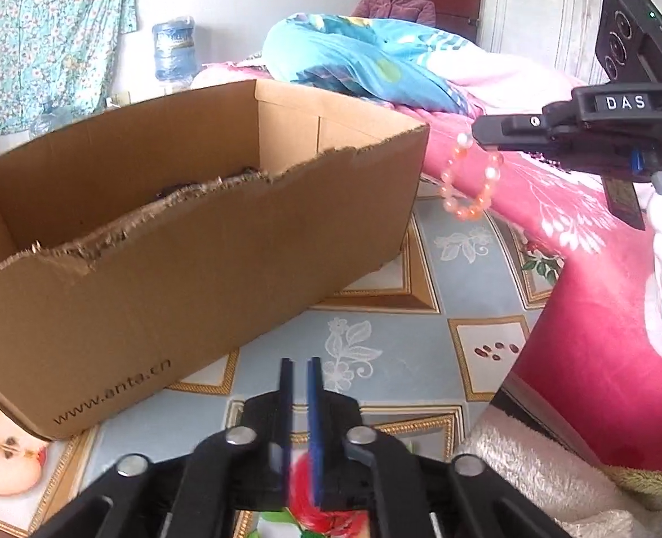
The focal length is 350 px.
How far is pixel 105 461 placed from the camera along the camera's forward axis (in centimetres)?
13.3

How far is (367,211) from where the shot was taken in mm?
221

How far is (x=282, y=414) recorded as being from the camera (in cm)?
8.9

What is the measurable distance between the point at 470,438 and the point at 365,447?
0.436 feet

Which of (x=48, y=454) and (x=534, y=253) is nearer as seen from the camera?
(x=48, y=454)

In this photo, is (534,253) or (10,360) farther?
(534,253)

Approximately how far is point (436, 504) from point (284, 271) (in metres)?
0.151

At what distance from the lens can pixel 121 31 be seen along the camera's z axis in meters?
1.393

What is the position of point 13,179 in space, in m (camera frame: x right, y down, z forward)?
(-0.275, -0.085, 0.200)

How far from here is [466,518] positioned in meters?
0.052

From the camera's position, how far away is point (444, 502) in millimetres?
62

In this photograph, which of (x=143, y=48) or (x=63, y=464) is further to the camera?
(x=143, y=48)

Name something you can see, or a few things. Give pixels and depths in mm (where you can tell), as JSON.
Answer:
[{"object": "box", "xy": [163, 287], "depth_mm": 138}, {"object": "bracelet", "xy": [466, 182]}]

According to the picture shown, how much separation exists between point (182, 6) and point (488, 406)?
237.8cm

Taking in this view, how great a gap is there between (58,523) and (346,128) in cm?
30.1

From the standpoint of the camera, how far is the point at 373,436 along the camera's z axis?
0.078 m

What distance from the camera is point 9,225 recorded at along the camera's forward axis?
212mm

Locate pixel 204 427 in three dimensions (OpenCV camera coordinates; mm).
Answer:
(-66, 85, 161)
